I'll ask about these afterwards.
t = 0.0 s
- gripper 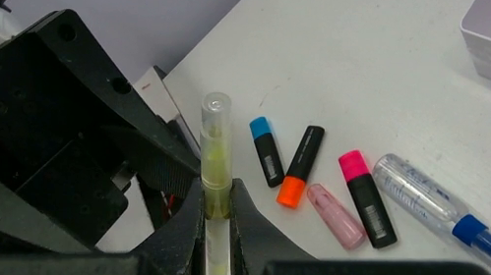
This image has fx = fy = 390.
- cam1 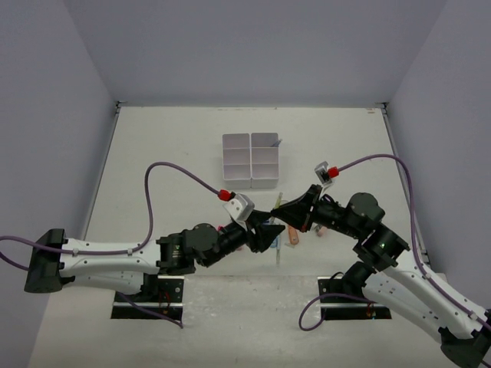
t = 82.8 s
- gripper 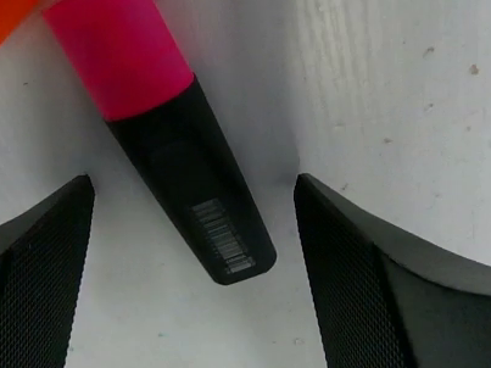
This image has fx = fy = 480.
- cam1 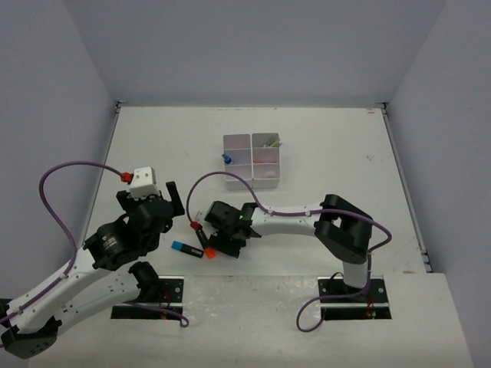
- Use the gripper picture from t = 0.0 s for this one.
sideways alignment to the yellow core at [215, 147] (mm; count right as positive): -1
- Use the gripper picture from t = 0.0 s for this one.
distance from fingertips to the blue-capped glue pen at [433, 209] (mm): 267
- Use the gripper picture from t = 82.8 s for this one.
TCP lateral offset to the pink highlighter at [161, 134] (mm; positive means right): -8
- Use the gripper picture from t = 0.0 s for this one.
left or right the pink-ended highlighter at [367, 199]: right
